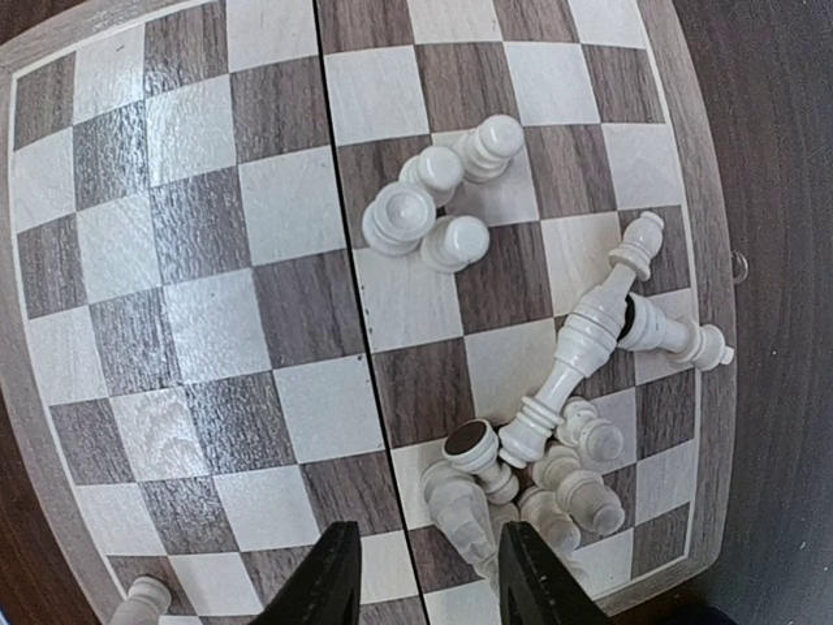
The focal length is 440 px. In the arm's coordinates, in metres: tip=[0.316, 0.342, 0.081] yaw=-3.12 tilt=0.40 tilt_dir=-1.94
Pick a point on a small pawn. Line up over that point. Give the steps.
Small pawn: pixel (473, 445)
Where the gripper would land: (409, 477)
Offset right in the image ≈ 0.017 m
Offset up in the image ≈ 0.015 m
Image right, in the arm's axes = (cos(yaw), sin(yaw)) = (cos(-3.12), sin(-3.12)) = (-1.000, -0.022)
Image up, in the arm's axes = (-sin(yaw), cos(yaw)) = (0.022, -1.000)
Move = offset right × image right + offset up × image up = 0.017 × (-1.000, -0.022) + 0.015 × (0.022, -1.000) = (-0.017, -0.015) m
Goal = tip + move = (0.316, 0.342) + (-0.017, -0.015) = (0.299, 0.327) m
Distance to move = √((-0.017)² + (-0.015)²) = 0.023 m
Lined up to begin with (within 0.02 m)? 0.023 ≥ 0.02, so no
